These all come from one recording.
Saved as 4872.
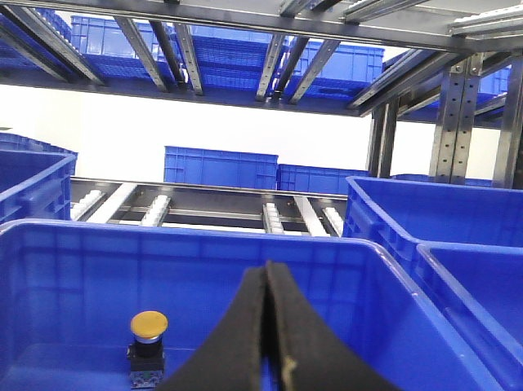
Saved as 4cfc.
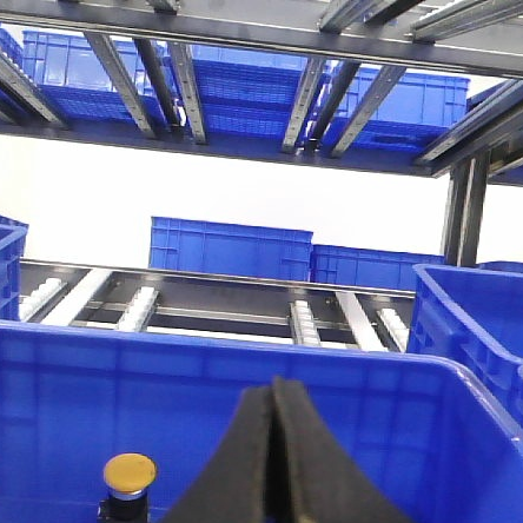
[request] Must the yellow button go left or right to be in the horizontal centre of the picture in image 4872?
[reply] right
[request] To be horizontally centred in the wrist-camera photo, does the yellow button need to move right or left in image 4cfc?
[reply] right
